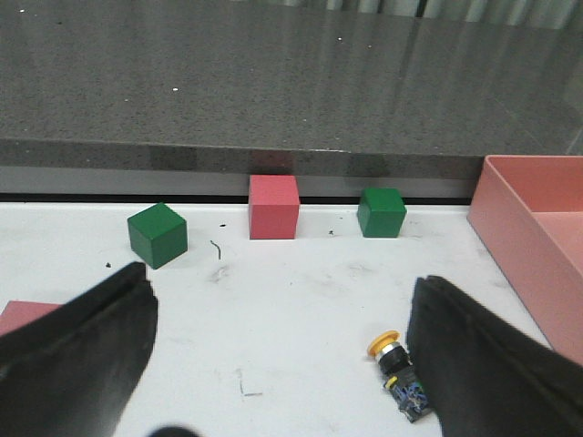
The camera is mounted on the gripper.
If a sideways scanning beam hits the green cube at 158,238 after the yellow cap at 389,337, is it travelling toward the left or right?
Left
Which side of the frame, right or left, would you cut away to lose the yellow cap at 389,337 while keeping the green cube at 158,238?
Right
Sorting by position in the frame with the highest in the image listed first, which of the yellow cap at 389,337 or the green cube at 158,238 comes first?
The green cube
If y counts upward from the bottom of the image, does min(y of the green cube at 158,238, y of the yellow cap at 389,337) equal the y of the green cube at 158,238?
No
